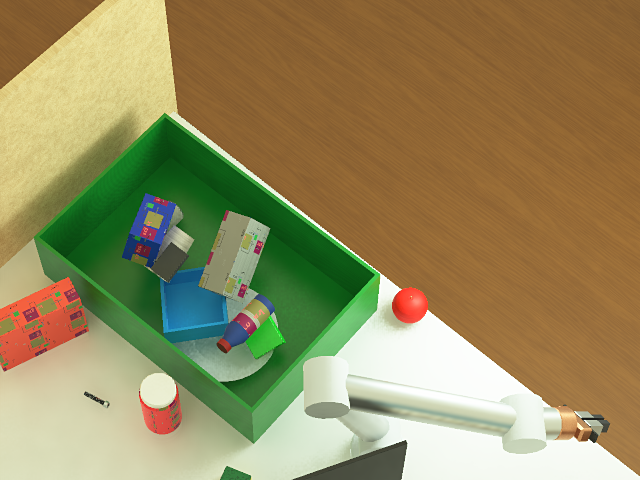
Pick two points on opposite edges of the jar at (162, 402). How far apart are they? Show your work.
Real size ~ 7.7 cm
Endpoints: (141, 407), (179, 399)
Size in the image = sqrt((179 - 141)**2 + (407 - 399)**2) = 39 px
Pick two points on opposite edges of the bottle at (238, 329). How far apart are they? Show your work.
Real size ~ 14.3 cm
Endpoints: (220, 349), (268, 300)
Size in the image = sqrt((268 - 220)**2 + (349 - 300)**2) = 69 px
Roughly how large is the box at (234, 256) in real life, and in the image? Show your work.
Real size ~ 17.1 cm
Endpoints: (220, 295), (249, 217)
Size in the image = sqrt((249 - 220)**2 + (295 - 217)**2) = 83 px
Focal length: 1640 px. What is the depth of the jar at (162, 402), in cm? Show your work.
Distance from the camera = focal length * real size / size in the image = 1640 * 7.7 / 39 = 323.8 cm
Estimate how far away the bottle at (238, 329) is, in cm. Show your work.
Distance from the camera = focal length * real size / size in the image = 1640 * 14.3 / 69 = 339.9 cm
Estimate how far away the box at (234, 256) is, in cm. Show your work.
Distance from the camera = focal length * real size / size in the image = 1640 * 17.1 / 83 = 337.9 cm
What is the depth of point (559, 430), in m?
3.149
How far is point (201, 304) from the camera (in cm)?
345.6
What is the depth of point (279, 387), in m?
3.259
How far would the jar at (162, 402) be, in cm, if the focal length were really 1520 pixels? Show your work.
Distance from the camera = focal length * real size / size in the image = 1520 * 7.7 / 39 = 300.1 cm
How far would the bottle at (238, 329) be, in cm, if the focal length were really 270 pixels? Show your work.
Distance from the camera = focal length * real size / size in the image = 270 * 14.3 / 69 = 56.0 cm
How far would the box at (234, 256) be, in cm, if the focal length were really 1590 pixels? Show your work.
Distance from the camera = focal length * real size / size in the image = 1590 * 17.1 / 83 = 327.6 cm
